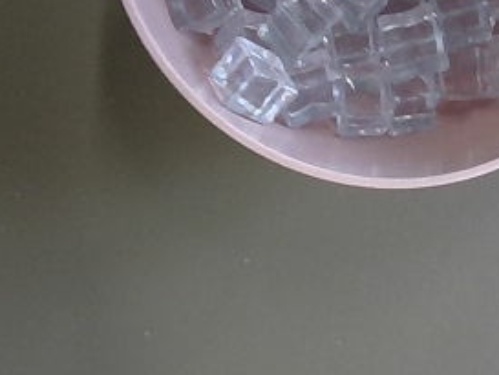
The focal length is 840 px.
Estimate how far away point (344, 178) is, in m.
0.296
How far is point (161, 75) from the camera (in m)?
0.371
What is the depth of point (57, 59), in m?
0.362
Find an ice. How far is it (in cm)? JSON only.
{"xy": [251, 81], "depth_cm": 31.7}
